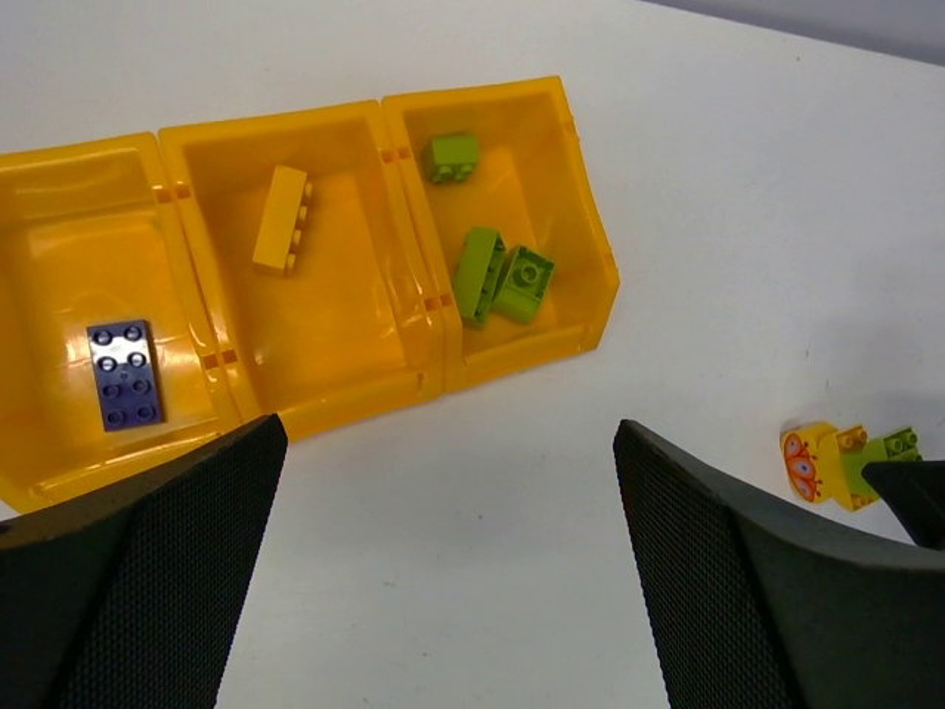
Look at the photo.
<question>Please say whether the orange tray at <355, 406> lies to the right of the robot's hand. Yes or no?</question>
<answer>No</answer>
